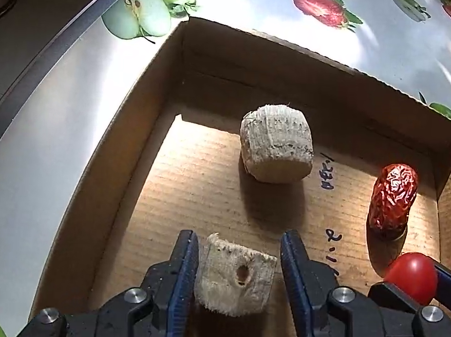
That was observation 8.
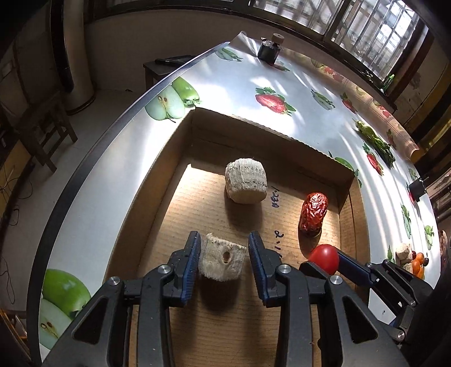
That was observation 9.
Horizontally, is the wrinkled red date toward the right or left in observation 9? right
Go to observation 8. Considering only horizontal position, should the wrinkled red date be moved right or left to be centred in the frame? left
